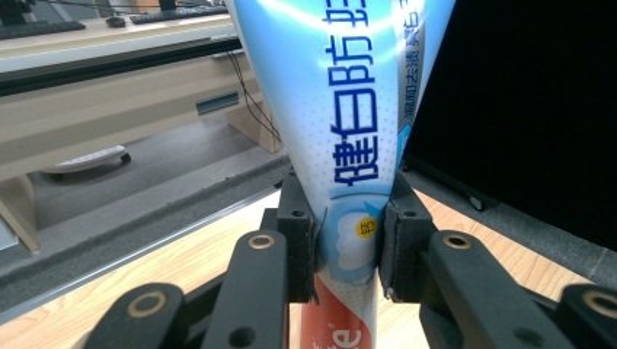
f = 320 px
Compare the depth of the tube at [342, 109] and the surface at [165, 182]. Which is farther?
surface at [165, 182]
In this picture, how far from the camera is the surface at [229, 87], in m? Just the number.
1.508
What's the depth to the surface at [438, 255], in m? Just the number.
0.068
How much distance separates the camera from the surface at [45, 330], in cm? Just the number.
34.0
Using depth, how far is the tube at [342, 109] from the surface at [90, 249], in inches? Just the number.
60.0
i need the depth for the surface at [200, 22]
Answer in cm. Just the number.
120.2
